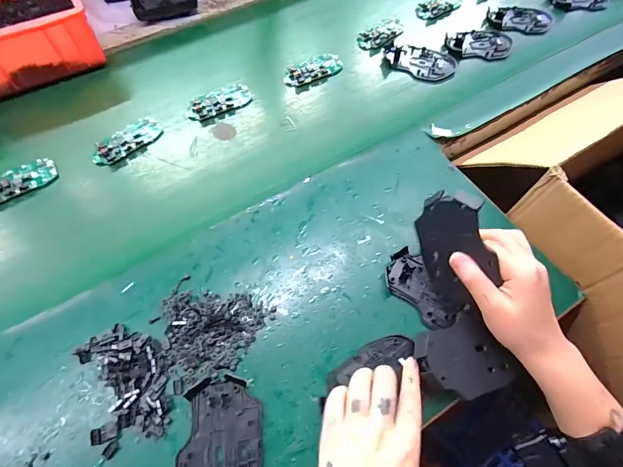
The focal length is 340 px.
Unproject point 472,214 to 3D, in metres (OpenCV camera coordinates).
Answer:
(0.150, -0.017, 0.317)

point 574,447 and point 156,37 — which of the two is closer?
point 574,447

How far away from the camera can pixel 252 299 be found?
369 millimetres

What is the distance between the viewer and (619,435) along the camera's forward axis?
28.2cm

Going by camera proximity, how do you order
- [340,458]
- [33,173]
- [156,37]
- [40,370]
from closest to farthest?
[340,458] < [40,370] < [33,173] < [156,37]

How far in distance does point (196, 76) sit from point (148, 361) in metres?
0.478

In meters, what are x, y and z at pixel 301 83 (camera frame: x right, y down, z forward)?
(-0.015, -0.233, 0.535)

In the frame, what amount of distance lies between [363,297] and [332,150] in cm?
20.7

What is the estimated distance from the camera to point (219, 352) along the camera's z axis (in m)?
0.342

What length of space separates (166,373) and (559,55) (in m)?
0.748

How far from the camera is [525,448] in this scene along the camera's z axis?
0.318 metres

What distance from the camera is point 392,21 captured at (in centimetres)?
60.2

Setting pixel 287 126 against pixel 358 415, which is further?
pixel 287 126

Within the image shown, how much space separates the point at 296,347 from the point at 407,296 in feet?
0.432

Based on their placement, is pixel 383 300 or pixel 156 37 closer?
pixel 383 300

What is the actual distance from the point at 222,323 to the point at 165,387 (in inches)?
3.06

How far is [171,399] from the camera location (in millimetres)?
322

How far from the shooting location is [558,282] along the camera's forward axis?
0.389 meters

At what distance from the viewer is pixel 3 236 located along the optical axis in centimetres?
41.9

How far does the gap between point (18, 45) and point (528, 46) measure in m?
0.786

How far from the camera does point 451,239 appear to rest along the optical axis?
34.2 cm

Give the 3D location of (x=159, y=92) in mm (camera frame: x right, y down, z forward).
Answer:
(-251, -233, 569)

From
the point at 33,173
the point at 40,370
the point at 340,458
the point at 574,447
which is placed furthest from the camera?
the point at 33,173
